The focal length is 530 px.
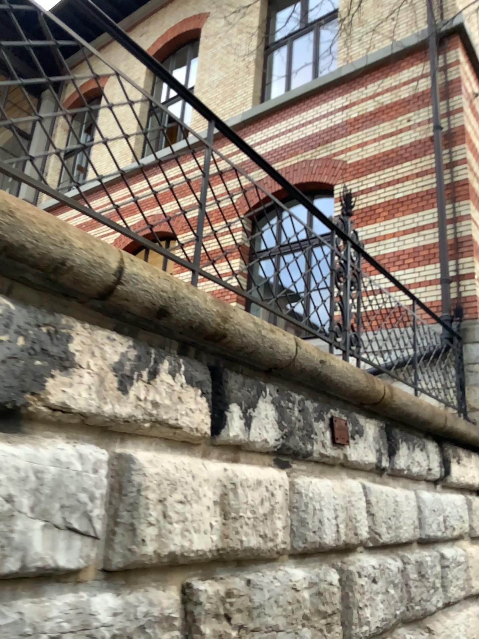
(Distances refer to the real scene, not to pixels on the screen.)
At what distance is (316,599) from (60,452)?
1576mm

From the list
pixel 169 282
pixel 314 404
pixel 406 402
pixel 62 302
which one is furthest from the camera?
pixel 406 402

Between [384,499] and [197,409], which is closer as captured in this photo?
[197,409]

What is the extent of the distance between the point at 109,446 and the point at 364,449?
202 centimetres

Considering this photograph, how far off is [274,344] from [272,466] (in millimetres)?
580

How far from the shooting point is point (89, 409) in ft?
5.54

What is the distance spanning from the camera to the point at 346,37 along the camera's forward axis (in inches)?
149

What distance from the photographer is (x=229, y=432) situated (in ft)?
7.47

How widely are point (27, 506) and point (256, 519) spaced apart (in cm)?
109

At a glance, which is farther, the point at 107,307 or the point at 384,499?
the point at 384,499

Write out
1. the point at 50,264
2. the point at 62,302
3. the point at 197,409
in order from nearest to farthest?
1. the point at 50,264
2. the point at 62,302
3. the point at 197,409

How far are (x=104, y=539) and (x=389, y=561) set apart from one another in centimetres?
223

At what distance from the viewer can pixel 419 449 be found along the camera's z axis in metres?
4.06

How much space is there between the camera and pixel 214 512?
203 cm

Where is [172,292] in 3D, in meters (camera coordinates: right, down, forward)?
(-0.25, -0.08, 1.95)

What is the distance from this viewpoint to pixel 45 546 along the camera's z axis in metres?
1.47

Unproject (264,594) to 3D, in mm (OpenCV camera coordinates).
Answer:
(107, 1163, 2174)

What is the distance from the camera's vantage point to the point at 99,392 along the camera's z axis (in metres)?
1.74

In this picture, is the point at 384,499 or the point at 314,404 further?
the point at 384,499

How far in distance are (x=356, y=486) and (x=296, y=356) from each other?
99cm

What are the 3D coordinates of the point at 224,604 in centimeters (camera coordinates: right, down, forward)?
(-5, 109, 197)

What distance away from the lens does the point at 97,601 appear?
1569mm

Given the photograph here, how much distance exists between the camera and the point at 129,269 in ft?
5.88
